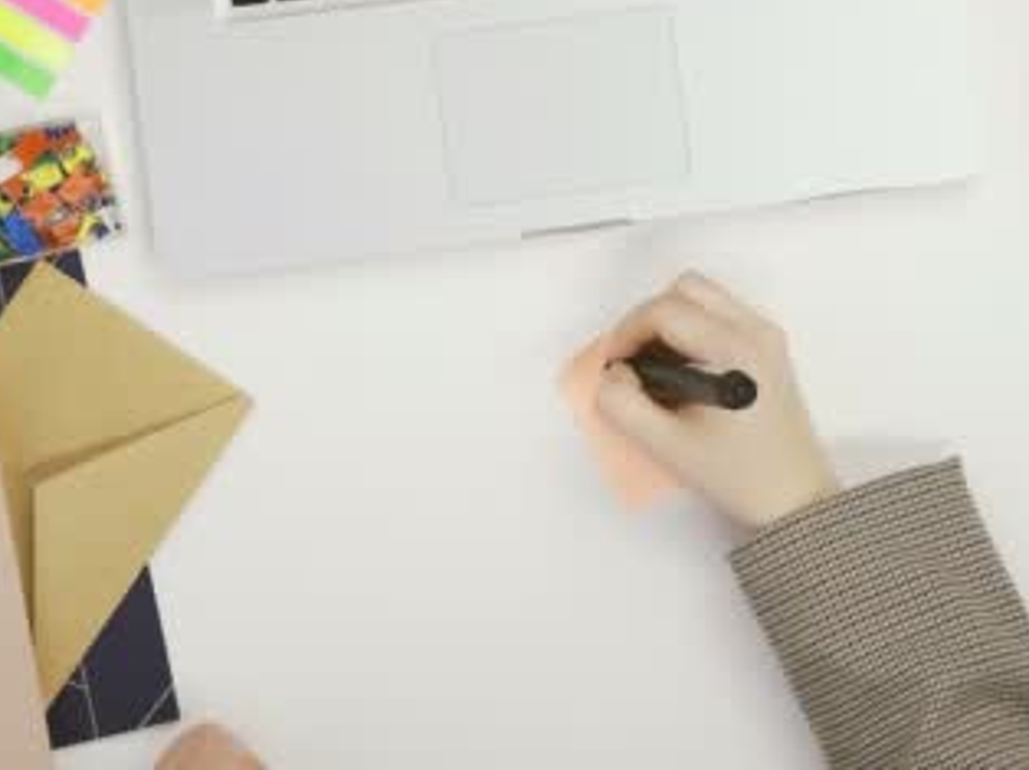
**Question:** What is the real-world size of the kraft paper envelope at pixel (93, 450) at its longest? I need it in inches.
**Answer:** 6.4 inches

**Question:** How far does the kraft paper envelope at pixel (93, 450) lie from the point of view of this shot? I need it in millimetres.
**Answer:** 900 millimetres

